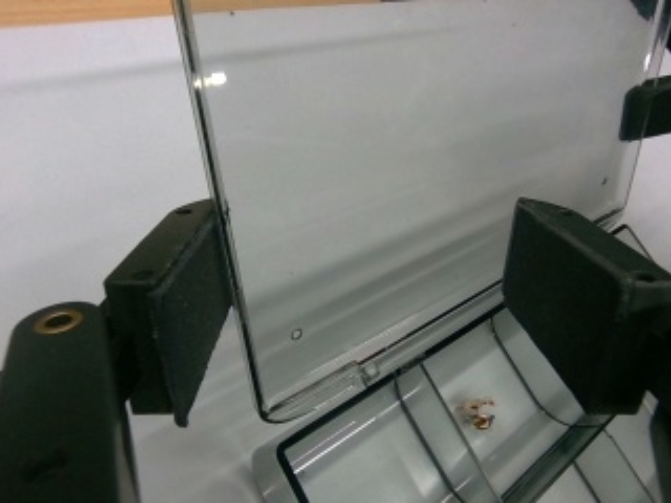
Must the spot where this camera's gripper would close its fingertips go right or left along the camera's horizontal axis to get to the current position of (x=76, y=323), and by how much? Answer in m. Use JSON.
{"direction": "left", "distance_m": 0.049}

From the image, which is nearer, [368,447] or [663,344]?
[663,344]

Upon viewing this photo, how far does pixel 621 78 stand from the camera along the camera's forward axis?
0.583 feet

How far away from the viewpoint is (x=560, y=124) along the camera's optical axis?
0.545 ft

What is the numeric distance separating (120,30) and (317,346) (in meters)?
0.172

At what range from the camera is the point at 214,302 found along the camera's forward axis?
0.093 metres

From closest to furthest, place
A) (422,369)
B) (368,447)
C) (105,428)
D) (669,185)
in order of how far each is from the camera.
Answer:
(105,428) < (368,447) < (422,369) < (669,185)

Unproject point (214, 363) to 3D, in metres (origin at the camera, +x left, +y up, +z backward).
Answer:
(0.042, -0.039, -0.157)

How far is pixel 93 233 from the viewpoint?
0.160 meters

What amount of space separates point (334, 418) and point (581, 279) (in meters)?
0.109

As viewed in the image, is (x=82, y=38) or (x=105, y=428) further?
(x=82, y=38)

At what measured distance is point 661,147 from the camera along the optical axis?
1.091 feet

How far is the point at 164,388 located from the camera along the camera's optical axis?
7.2 cm

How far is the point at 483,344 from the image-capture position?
199mm

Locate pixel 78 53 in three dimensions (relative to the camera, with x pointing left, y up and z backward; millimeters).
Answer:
(106, 82, -186)

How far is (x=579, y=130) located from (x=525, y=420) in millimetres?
119

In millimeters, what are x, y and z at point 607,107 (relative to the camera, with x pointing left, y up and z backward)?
(-107, 57, -178)

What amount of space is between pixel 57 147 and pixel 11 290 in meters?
0.056

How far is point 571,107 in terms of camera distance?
0.548 ft

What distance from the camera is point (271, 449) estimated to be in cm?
14.9

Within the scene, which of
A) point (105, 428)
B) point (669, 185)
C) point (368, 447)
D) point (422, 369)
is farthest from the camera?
point (669, 185)

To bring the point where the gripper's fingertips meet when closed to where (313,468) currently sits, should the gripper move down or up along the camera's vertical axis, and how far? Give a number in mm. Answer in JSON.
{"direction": "down", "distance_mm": 71}

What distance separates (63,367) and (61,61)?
17.0 centimetres

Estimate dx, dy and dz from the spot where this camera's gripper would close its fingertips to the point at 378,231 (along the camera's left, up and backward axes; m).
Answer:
(-0.002, 0.007, -0.013)

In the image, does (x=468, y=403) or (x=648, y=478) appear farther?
(x=648, y=478)

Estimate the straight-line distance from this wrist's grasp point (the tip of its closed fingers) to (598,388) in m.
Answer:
0.055

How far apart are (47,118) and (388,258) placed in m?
0.140
